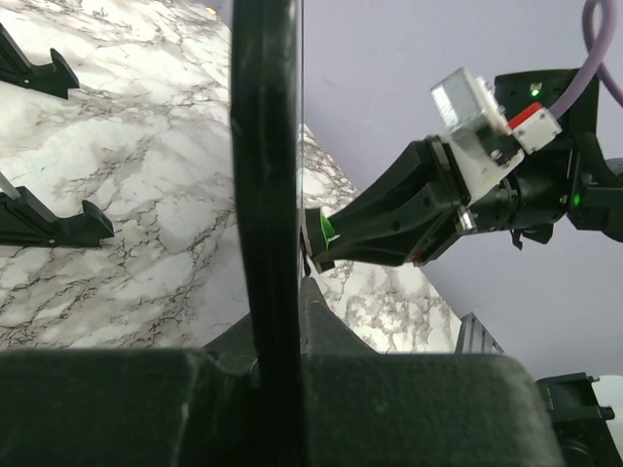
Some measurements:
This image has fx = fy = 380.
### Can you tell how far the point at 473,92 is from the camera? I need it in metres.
About 0.214 m

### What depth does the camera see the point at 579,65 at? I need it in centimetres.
About 52.5 cm

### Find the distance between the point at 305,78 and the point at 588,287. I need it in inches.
About 23.2 in

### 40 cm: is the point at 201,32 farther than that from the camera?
Yes

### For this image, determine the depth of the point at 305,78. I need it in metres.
About 0.691 m

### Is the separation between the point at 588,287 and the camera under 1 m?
Yes

